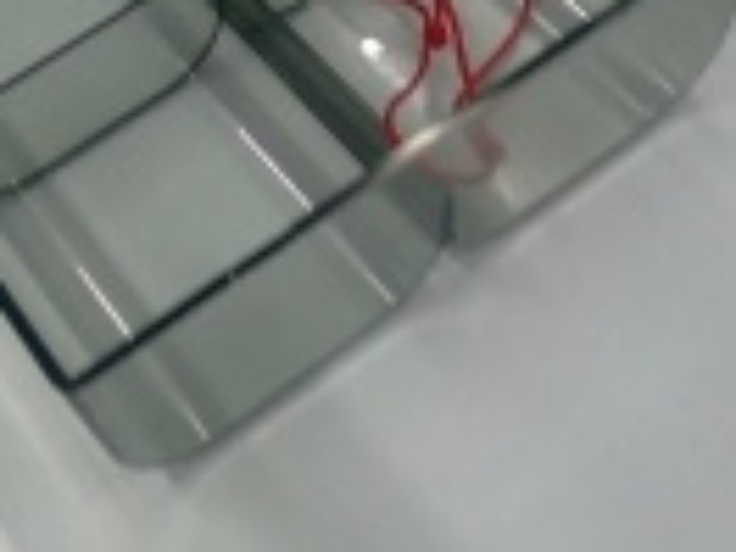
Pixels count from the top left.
(1) At which pixel can you see any box, and how far away, in cm? Write 'not visible' for anything that's not in the picture.
Solution: 181,13, 21 cm
